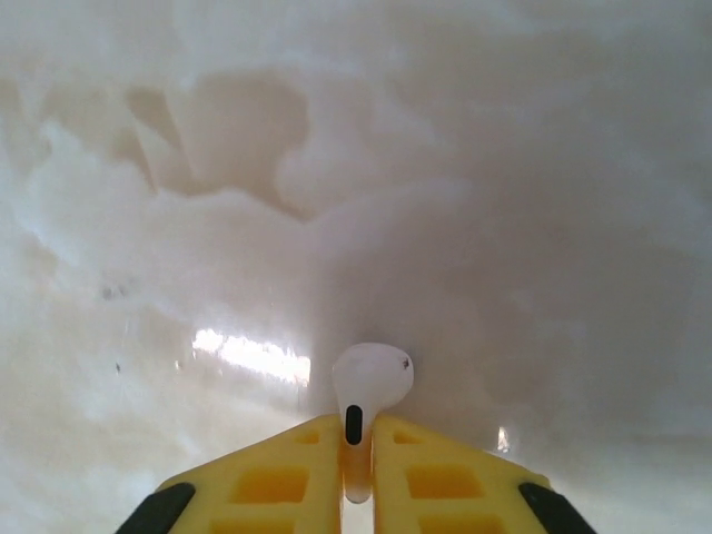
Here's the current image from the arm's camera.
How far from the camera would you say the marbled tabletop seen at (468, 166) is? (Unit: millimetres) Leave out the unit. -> 82
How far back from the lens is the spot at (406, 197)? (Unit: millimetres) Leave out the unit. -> 86
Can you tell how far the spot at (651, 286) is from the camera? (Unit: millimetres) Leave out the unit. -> 81
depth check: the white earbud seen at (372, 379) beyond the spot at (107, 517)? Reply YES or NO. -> NO
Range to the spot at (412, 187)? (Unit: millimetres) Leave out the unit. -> 85
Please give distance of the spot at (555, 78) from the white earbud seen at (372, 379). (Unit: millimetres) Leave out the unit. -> 67
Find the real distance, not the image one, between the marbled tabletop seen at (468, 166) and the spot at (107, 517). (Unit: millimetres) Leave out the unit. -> 135
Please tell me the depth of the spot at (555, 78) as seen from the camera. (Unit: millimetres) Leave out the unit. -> 76
